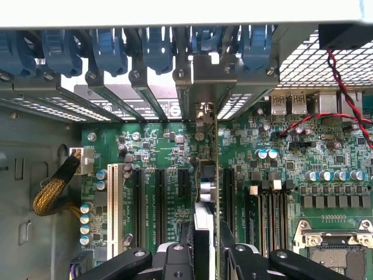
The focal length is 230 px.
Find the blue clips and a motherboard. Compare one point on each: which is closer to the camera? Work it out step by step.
Blue clips: at (157, 47), depth ≈ 9.1 cm
Motherboard: at (327, 146), depth ≈ 21.0 cm
Compare the depths: 9.1 < 21.0
Closer: blue clips
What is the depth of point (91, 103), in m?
0.143
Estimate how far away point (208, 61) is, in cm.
10.4
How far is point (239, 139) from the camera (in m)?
0.214
